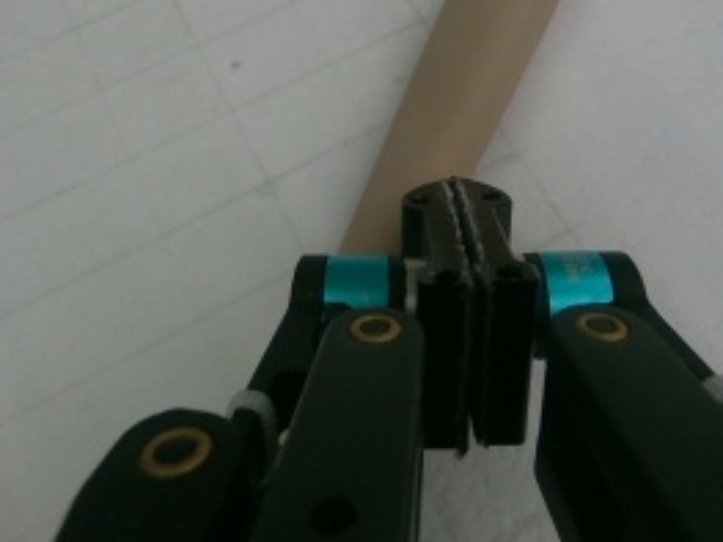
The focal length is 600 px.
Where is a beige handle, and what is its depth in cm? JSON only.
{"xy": [496, 15], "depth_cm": 10.0}
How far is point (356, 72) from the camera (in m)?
0.130
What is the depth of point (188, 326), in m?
0.111
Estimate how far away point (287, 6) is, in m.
0.137
